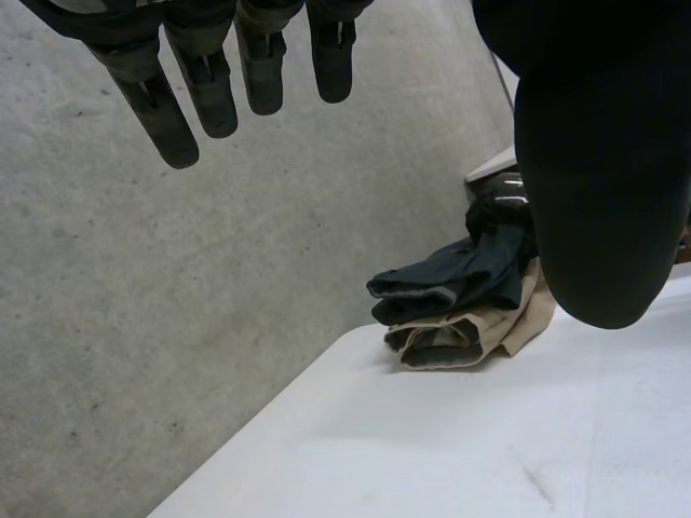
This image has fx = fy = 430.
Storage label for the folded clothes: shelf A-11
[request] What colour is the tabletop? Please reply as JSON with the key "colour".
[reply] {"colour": "white"}
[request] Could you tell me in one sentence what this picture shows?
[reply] A robot hand's dark fingers reach into view above a table where a few folded cloth items are stacked near the edge, with a plain floor beyond.
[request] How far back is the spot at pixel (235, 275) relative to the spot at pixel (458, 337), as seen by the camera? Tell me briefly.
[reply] Estimated 20.1 centimetres.
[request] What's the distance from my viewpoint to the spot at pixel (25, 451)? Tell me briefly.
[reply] About 50.3 centimetres from the camera.
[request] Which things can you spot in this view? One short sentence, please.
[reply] I can see dark robot fingers, a small stack of folded cloth items, a table and a speckled grey floor.
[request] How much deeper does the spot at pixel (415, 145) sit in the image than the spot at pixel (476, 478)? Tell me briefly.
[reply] 108.6 centimetres behind.
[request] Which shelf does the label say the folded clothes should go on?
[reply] The label says they should go on shelf A-11.
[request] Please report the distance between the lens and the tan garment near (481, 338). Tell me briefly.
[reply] 52.5 centimetres from the camera.
